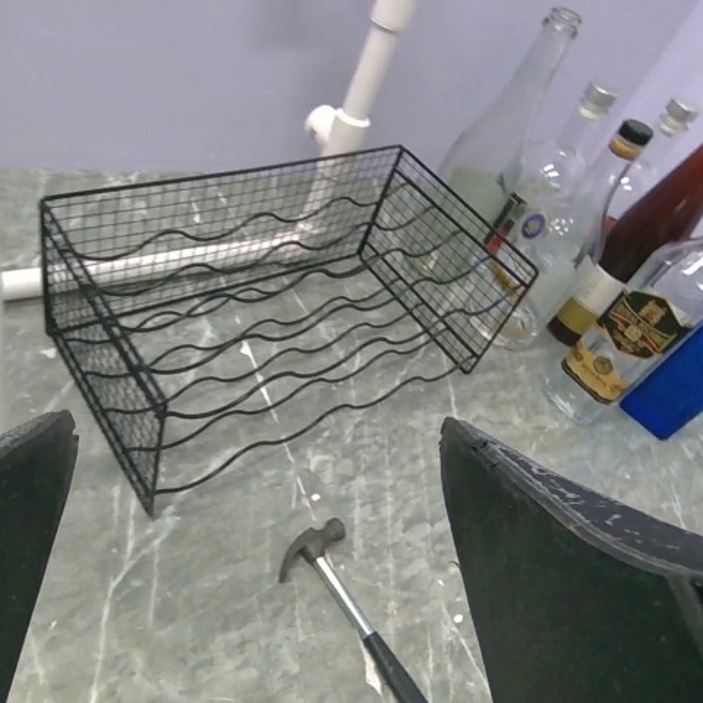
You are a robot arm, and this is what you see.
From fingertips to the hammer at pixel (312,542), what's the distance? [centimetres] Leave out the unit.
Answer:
35.0
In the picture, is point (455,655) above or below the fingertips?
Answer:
below
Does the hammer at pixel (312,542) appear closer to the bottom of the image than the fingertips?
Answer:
yes
